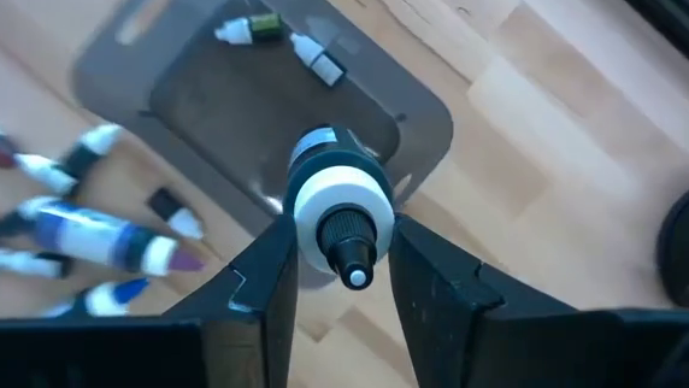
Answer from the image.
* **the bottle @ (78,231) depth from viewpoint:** 27.8 centimeters
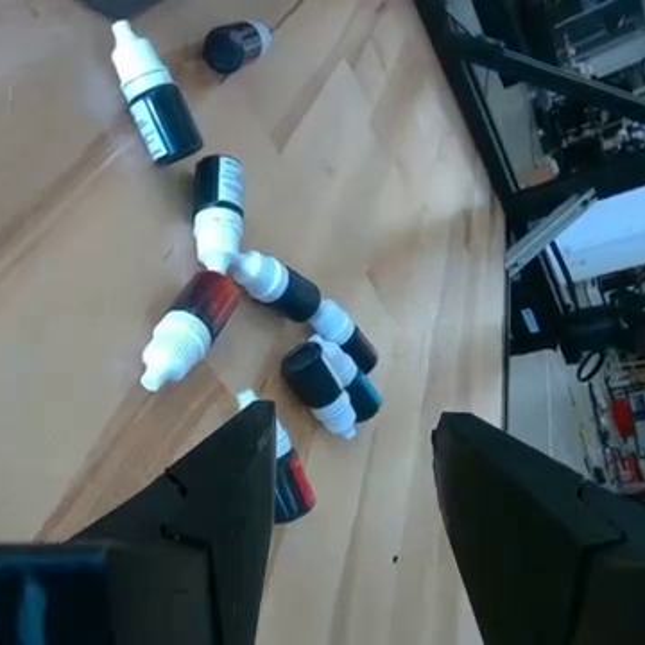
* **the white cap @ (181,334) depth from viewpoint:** 17.4 centimeters
